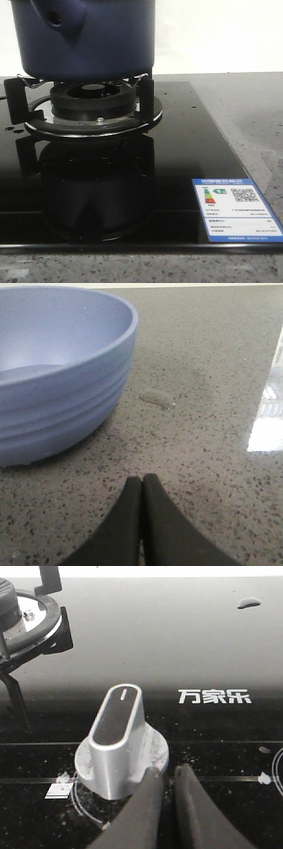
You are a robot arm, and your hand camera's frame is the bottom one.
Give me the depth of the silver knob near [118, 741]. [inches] 5.0 inches
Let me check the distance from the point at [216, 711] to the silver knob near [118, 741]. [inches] 3.7 inches
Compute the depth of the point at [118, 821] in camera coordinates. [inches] 2.9 inches
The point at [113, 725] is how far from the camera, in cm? 13.3 centimetres
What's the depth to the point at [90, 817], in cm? 14.6 centimetres
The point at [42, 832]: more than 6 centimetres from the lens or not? yes
